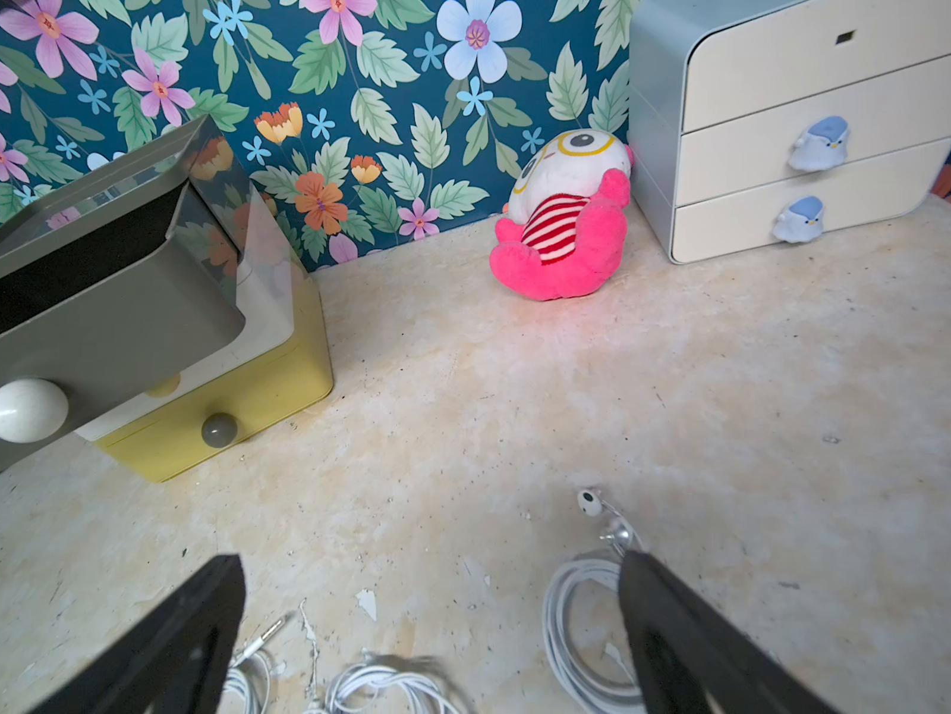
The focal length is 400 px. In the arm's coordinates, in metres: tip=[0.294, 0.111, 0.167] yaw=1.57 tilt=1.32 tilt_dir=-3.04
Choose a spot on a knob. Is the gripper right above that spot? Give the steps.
Knob: pixel (27, 407)
Spot straight below the gripper: (536, 703)
Error right in the picture ≈ -0.193 m
Error up in the picture ≈ 0.083 m
Picture right, in the arm's axes = (cos(yaw), sin(yaw)) = (cos(1.57), sin(1.57)) = (0.001, 1.000)
Picture up, in the arm's axes = (-sin(yaw), cos(yaw)) = (-1.000, 0.001)
Move = error right * picture right + error up * picture up = -0.193 * (0.001, 1.000) + 0.083 * (-1.000, 0.001) = (-0.083, -0.193) m
Target = tip + move = (0.294, 0.111) + (-0.083, -0.193) = (0.211, -0.082) m
Length of the move = sqrt((-0.083)^2 + (-0.193)^2) = 0.210 m
Lined up (within 0.02 m)? 0.210 >= 0.02, so no
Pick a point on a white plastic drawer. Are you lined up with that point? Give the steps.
White plastic drawer: pixel (871, 189)
Spot straight below the gripper: (536, 703)
Error right in the picture ≈ 0.306 m
Error up in the picture ≈ 0.262 m
Picture right, in the arm's axes = (cos(yaw), sin(yaw)) = (cos(1.57), sin(1.57)) = (0.001, 1.000)
Picture up, in the arm's axes = (-sin(yaw), cos(yaw)) = (-1.000, 0.001)
Move = error right * picture right + error up * picture up = 0.306 * (0.001, 1.000) + 0.262 * (-1.000, 0.001) = (-0.262, 0.306) m
Target = tip + move = (0.294, 0.111) + (-0.262, 0.306) = (0.032, 0.417) m
Length of the move = sqrt((-0.262)^2 + 0.306^2) = 0.403 m
Lined up (within 0.02 m)? 0.403 >= 0.02, so no
